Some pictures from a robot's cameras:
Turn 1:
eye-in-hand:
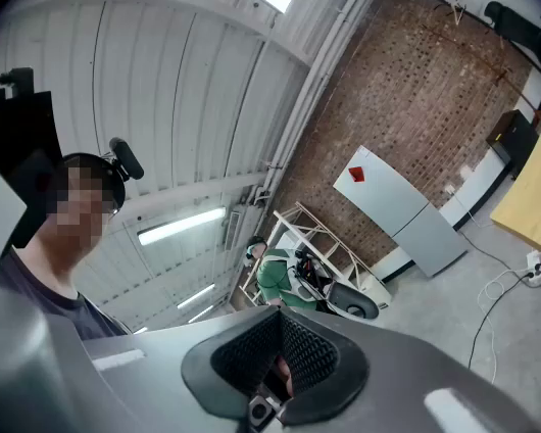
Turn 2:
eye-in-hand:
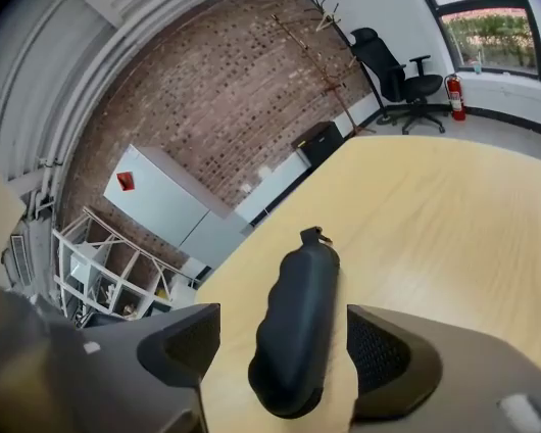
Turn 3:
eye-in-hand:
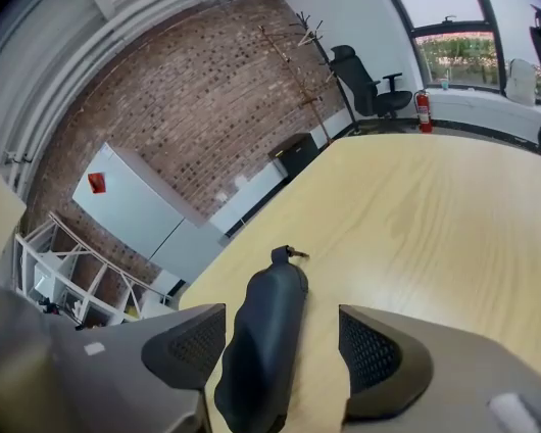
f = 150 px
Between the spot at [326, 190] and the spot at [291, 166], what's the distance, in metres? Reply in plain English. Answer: Best guess: 1.33m.
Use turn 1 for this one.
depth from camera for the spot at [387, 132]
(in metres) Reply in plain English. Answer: About 1.50m from the camera.
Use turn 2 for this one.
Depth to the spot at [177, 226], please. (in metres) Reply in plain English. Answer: Approximately 1.26m.
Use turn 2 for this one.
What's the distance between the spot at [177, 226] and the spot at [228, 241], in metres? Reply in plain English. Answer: Best guess: 0.49m.
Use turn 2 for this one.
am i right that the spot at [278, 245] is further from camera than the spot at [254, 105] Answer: no
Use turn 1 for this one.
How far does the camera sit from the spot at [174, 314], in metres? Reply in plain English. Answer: It's 3.72m away.
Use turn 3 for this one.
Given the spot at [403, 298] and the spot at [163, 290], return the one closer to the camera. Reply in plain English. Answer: The closer one is the spot at [403, 298].
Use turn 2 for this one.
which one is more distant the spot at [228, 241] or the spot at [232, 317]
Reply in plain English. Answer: The spot at [228, 241].
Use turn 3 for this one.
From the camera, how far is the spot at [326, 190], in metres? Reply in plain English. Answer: Somewhere near 0.28m.
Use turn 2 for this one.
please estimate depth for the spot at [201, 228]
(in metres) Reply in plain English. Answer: It's about 1.34m away.
